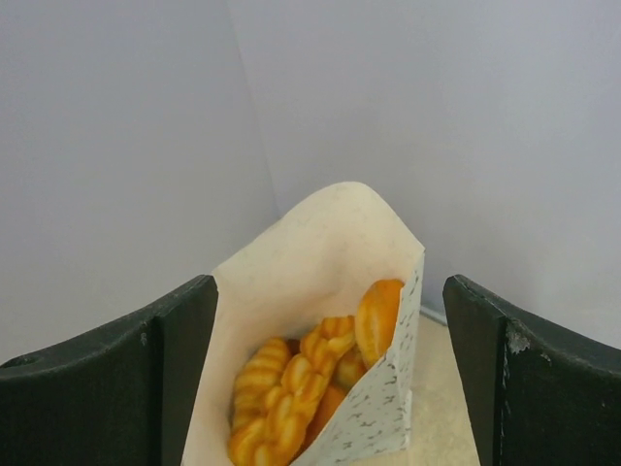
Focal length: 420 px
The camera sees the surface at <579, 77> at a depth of thirty-five centimetres.
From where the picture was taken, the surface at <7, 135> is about thirty-nine centimetres away.
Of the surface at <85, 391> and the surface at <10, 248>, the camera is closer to the surface at <85, 391>.
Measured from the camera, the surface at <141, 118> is fifty centimetres away.
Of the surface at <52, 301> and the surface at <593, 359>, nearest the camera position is the surface at <593, 359>.
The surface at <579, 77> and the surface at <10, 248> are fifty-six centimetres apart.
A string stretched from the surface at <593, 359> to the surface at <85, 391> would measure nine centimetres.
